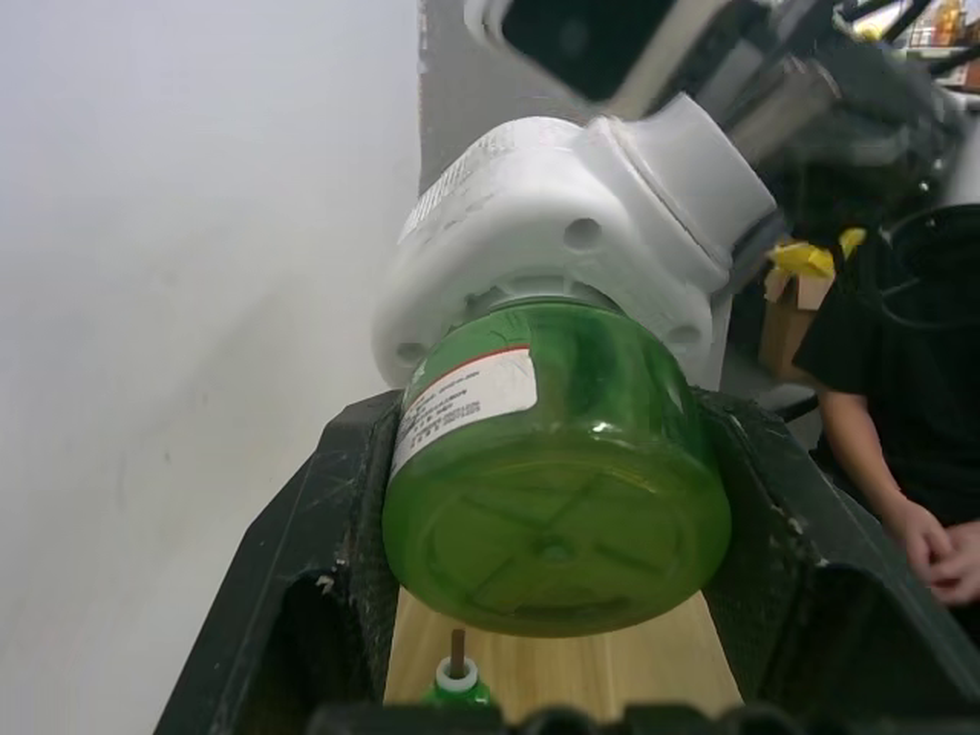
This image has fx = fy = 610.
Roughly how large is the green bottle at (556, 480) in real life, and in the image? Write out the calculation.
Real span ≈ 4.7 cm
Opposite edges: (556, 299), (556, 636)
Span in pixels = 636 - 299 = 337 px
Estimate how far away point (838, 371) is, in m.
0.909
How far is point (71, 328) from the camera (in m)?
0.209
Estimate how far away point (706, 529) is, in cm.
7.4
